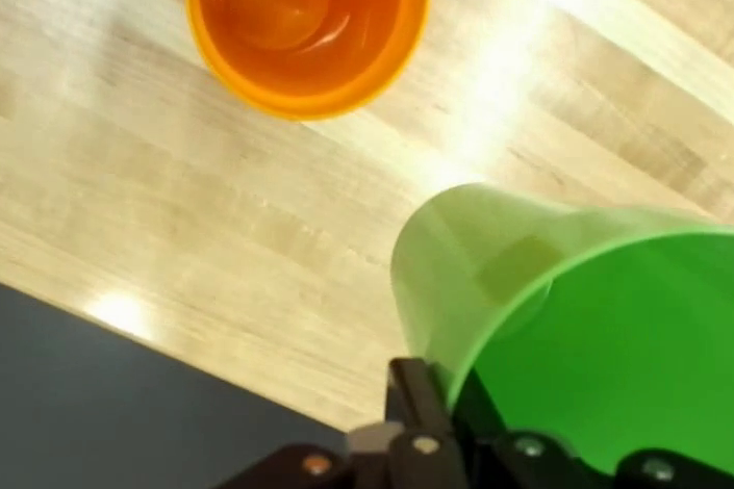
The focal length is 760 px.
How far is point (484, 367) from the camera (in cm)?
28.1
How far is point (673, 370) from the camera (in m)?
0.210
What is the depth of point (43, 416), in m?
1.602
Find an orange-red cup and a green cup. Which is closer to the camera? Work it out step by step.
Orange-red cup: pixel (305, 23), depth ≈ 41.2 cm
Green cup: pixel (653, 330), depth ≈ 21.8 cm
Comparison: 21.8 < 41.2
Answer: green cup
